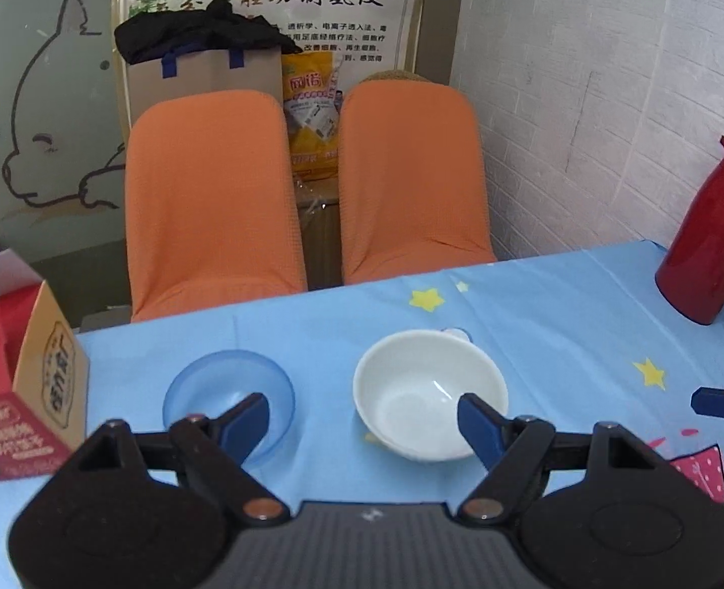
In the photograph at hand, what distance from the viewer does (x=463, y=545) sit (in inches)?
1.89

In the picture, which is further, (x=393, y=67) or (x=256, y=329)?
(x=393, y=67)

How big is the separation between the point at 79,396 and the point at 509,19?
1.192 metres

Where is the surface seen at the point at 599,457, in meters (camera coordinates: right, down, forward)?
(0.056, 0.038, 0.069)

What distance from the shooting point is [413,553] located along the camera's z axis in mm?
47

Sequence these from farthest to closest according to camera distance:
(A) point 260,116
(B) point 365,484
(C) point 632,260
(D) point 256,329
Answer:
(A) point 260,116 → (C) point 632,260 → (D) point 256,329 → (B) point 365,484

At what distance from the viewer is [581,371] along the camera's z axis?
1.084 feet

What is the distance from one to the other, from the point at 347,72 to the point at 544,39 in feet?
2.030

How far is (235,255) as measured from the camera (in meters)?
0.748

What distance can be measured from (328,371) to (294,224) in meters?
0.469

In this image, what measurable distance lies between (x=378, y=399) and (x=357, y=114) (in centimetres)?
63.8

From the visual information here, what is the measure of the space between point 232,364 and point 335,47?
1.082 m

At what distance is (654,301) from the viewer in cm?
42.8

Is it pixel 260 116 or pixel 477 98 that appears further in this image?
pixel 477 98

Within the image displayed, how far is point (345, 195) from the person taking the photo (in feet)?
2.565

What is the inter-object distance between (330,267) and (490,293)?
28.69 inches

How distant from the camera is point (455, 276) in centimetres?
43.3

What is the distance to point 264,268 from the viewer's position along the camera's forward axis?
2.497ft

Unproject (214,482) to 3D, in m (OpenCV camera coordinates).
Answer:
(-0.030, 0.038, 0.066)

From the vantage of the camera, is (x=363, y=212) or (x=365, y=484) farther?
(x=363, y=212)

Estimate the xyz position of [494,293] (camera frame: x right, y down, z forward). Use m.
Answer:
(0.152, -0.002, 0.415)

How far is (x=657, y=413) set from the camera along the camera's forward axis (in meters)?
0.285

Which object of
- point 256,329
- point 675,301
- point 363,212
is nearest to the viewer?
point 256,329
